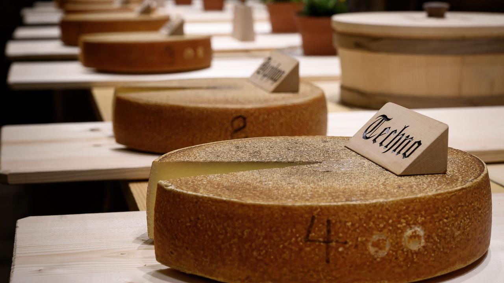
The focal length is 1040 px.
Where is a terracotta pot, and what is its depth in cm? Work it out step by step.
Location: (316, 35)
Opposite edges: (303, 15), (327, 54)
Size in pixels = sqrt((327 - 303)**2 + (54 - 15)**2) = 46 px
Real size ~ 11.5 cm
Depth = focal length * real size / size in pixels = 1040 * 11.5 / 46 = 260.0 cm
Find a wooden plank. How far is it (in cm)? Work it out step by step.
Location: (95, 78)
Opposite edges: (9, 78), (337, 66)
Size in pixels = sqrt((337 - 9)**2 + (78 - 66)**2) = 328 px
Real size ~ 72.9 cm
Depth = focal length * real size / size in pixels = 1040 * 72.9 / 328 = 231.1 cm
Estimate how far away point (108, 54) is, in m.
2.259
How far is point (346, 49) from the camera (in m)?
2.013
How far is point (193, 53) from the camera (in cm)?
229.7
